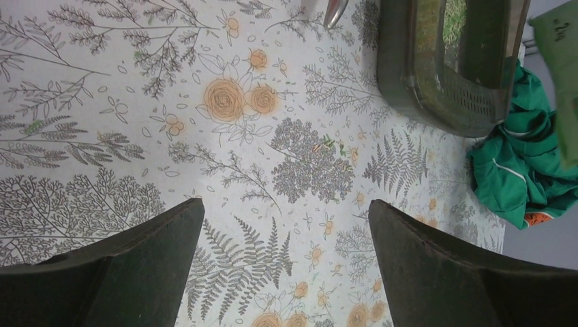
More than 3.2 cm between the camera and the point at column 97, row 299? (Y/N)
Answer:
Y
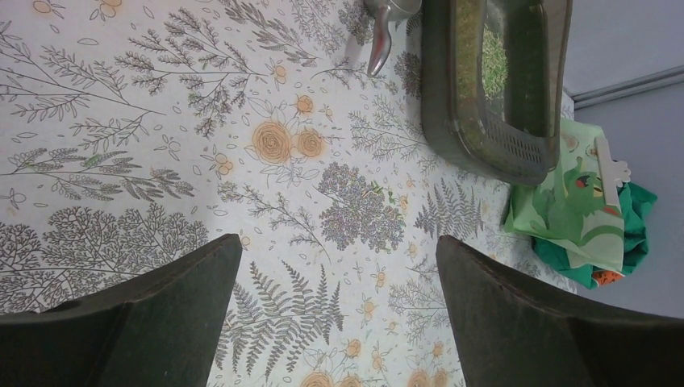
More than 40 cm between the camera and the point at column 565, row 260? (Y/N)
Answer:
Y
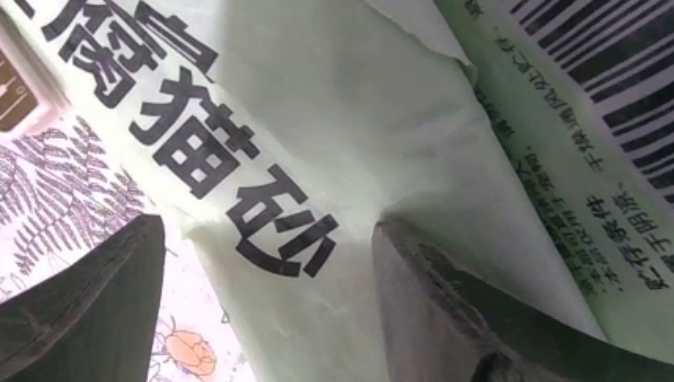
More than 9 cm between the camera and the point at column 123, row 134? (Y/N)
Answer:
Y
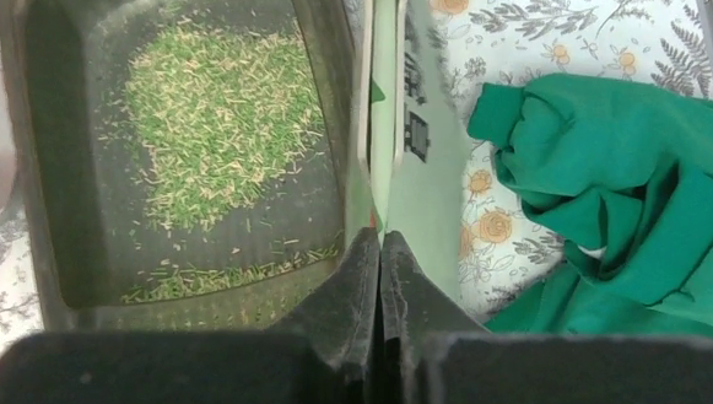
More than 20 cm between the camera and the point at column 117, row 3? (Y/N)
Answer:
Y
